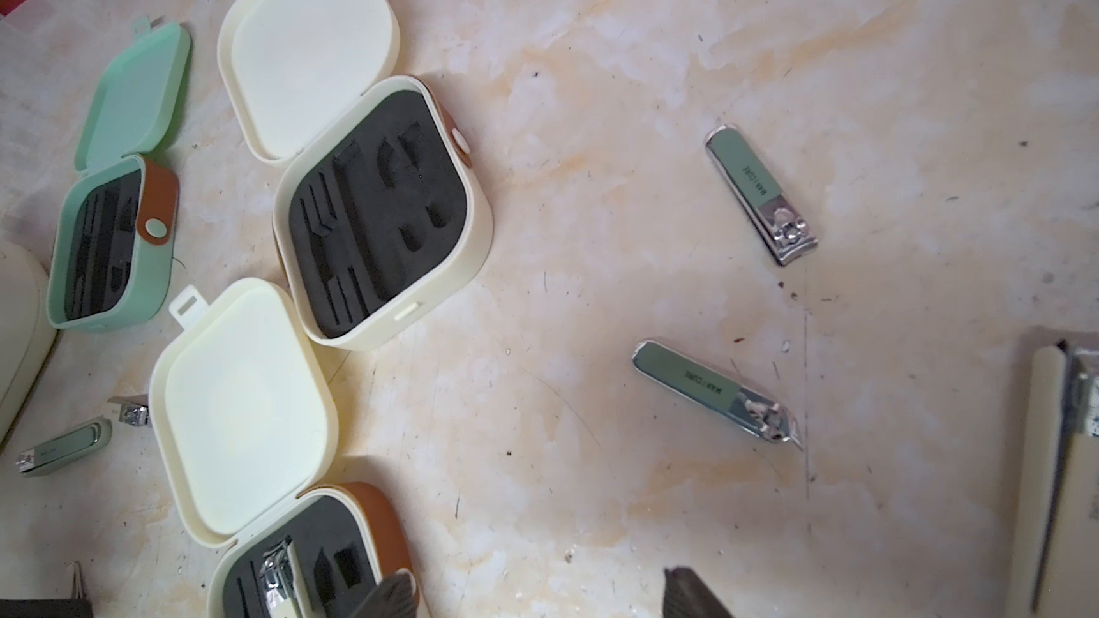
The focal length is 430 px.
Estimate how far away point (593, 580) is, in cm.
16.3
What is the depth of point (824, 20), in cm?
16.5
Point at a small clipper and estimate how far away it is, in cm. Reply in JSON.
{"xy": [782, 228], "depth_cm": 15.1}
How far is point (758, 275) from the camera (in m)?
0.16
